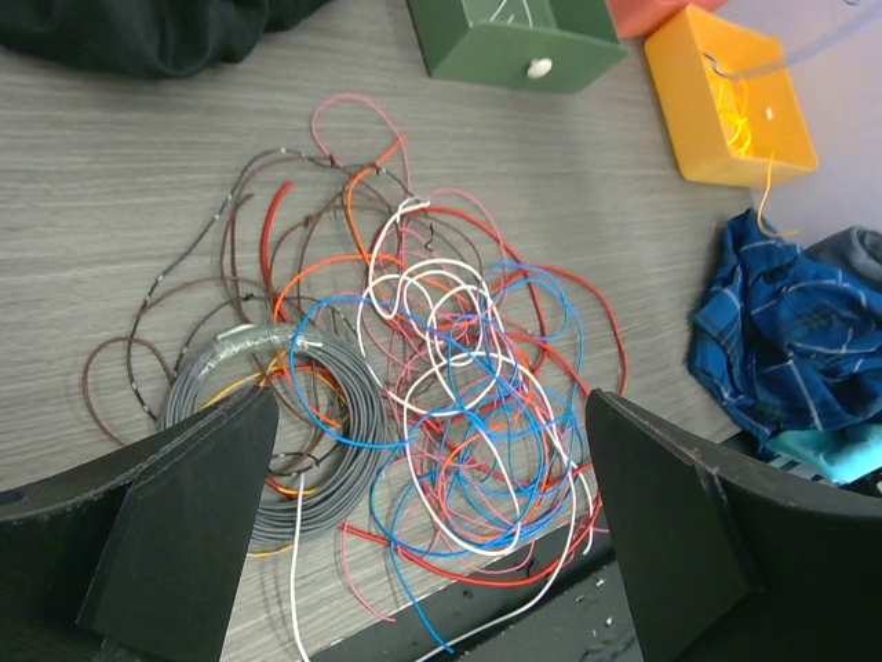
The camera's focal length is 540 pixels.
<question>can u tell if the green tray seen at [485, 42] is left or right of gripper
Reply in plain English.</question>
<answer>Easy: right.</answer>
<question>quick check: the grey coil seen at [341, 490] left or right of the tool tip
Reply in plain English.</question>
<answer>Hmm, left.</answer>
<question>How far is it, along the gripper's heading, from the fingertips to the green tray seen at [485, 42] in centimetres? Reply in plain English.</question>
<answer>34 centimeters in the pointing direction.</answer>
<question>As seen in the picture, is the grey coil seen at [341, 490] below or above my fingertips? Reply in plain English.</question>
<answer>In the picture, the grey coil seen at [341, 490] is below the fingertips.</answer>
